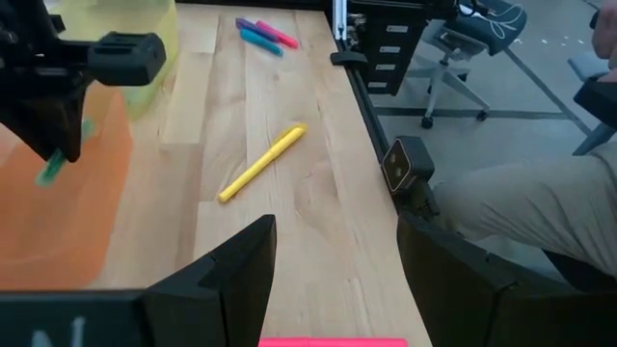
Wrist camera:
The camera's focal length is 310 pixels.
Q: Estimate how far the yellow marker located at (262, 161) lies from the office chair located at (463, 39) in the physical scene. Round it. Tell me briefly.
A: About 151 cm apart.
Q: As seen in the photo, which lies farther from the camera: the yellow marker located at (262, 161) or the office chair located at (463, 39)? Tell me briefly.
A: The office chair, by depth.
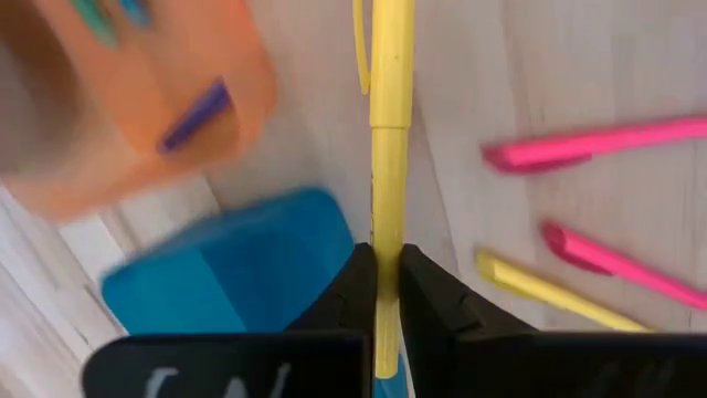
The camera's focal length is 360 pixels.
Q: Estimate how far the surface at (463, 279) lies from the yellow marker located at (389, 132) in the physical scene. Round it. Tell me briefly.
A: About 16 cm apart.
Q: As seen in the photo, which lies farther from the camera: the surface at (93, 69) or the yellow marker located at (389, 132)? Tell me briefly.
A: The surface at (93, 69), by depth.
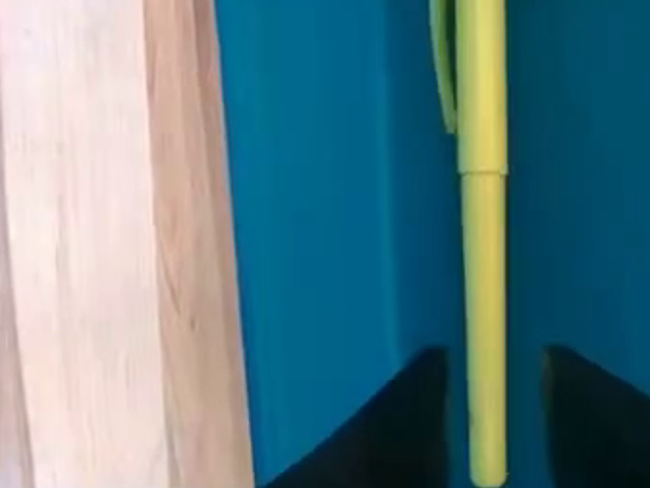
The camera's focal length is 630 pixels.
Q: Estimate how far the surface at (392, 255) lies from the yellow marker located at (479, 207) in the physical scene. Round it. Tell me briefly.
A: About 4 cm apart.
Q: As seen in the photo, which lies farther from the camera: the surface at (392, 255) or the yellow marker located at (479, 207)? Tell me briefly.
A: The surface at (392, 255), by depth.
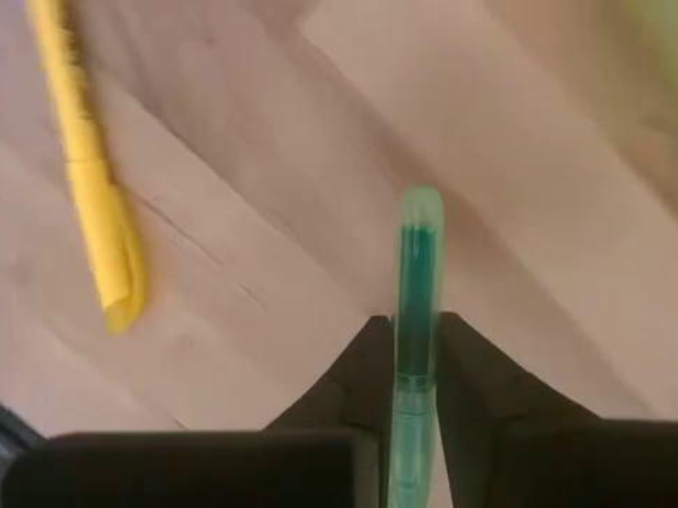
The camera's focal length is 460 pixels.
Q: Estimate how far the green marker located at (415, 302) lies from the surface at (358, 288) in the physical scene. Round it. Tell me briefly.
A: About 6 cm apart.
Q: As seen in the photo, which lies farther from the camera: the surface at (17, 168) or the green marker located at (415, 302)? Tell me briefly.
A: The surface at (17, 168), by depth.
